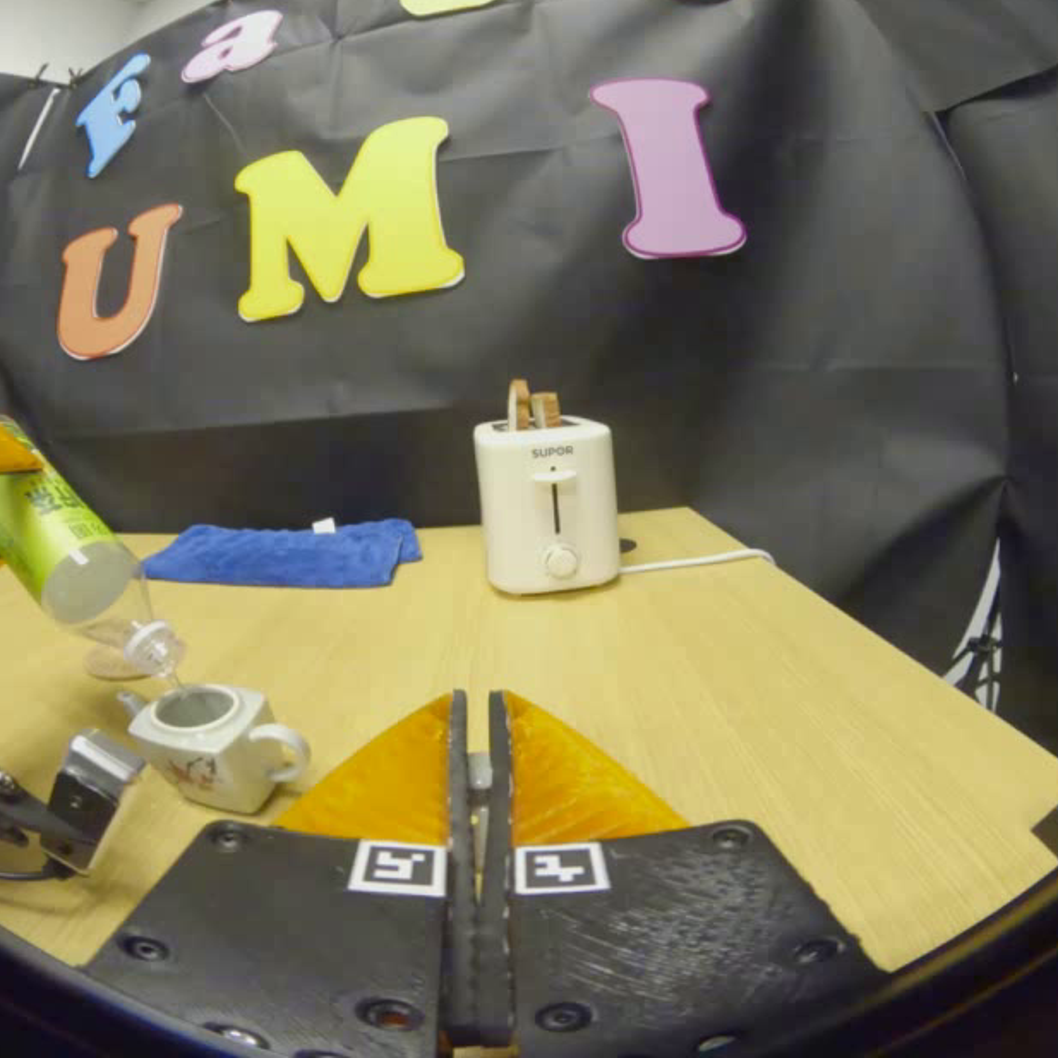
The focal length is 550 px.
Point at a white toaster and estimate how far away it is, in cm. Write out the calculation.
Pixel: (544, 463)
Edges: (480, 509), (614, 496)
Size in the image = √((614 - 480)² + (509 - 496)²) = 135 px
Actual size ≈ 12.0 cm
Distance = focal length × actual size / size in the image = 550 × 12.0 / 135 = 48.9 cm
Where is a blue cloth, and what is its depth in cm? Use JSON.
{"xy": [240, 558], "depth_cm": 60.1}
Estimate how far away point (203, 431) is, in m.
0.767
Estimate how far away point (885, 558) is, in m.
0.580
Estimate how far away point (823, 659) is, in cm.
28.7
